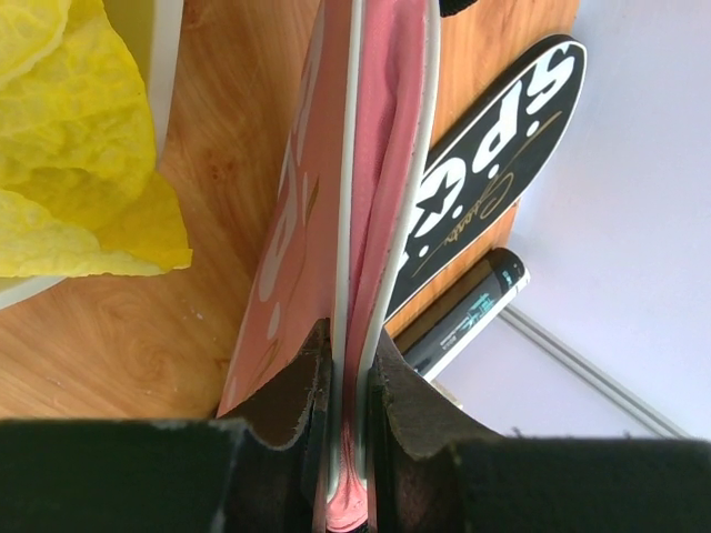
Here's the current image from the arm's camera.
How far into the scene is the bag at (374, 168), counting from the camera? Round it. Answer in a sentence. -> Measured from the camera, the bag at (374, 168) is 12 centimetres away.
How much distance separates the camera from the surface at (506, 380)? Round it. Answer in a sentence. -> The surface at (506, 380) lies at roughly 98 centimetres from the camera.
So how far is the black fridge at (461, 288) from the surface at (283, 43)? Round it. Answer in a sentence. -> There isn't a black fridge in this view.
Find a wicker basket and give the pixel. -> I don't see the wicker basket anywhere in the frame.
